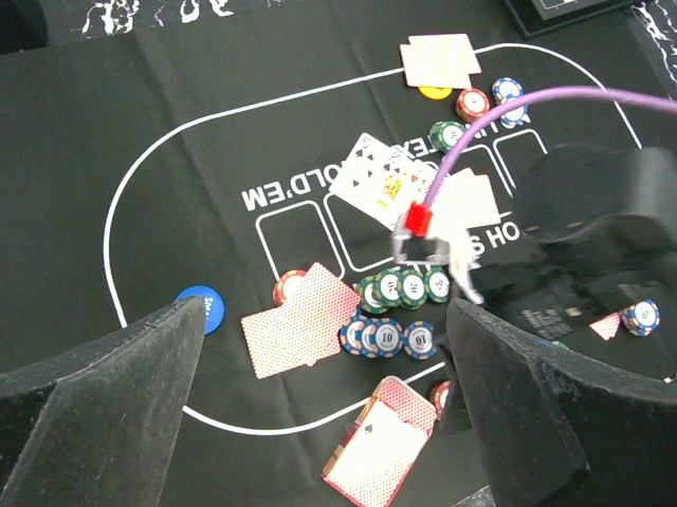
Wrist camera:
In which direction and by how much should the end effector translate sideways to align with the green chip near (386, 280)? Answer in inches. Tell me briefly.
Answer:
Should be 2.4 inches right.
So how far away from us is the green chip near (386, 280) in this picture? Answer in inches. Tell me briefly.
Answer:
The camera is 17.3 inches from the green chip near (386, 280).
